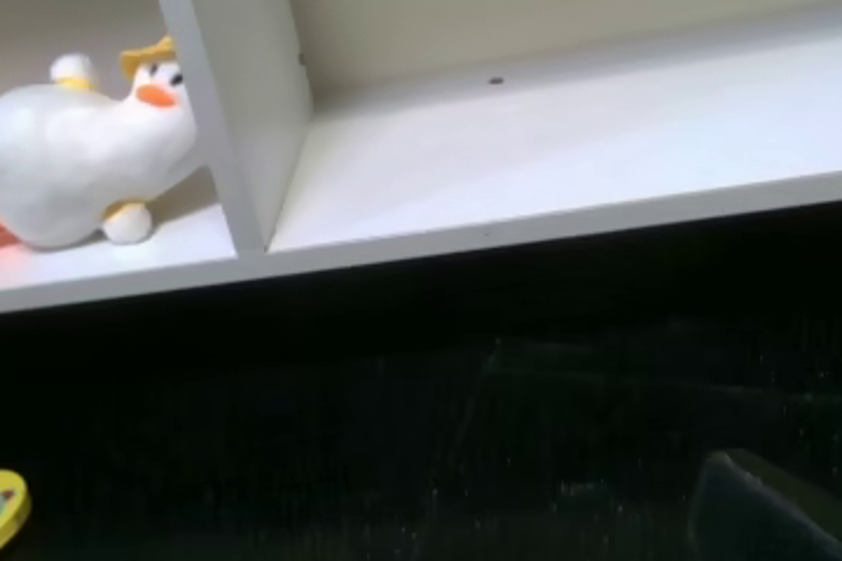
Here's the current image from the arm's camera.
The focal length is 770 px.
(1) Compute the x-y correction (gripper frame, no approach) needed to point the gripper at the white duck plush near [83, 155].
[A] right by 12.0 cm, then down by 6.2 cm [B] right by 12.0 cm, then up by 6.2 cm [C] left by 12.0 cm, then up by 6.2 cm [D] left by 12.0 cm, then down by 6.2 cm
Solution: D
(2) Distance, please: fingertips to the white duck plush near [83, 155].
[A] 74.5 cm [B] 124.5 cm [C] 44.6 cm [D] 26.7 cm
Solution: D
